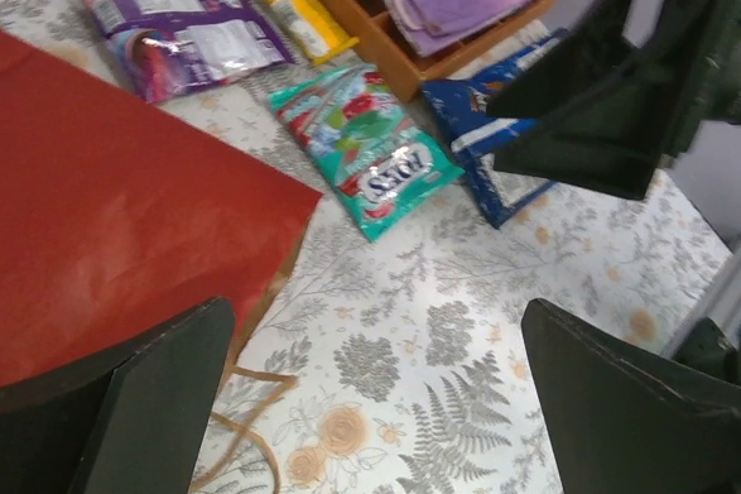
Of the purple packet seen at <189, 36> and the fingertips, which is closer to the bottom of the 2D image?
The fingertips
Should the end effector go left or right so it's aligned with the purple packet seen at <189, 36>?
left
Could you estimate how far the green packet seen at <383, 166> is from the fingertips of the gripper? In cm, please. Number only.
36.5
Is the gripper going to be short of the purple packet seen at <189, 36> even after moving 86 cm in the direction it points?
No
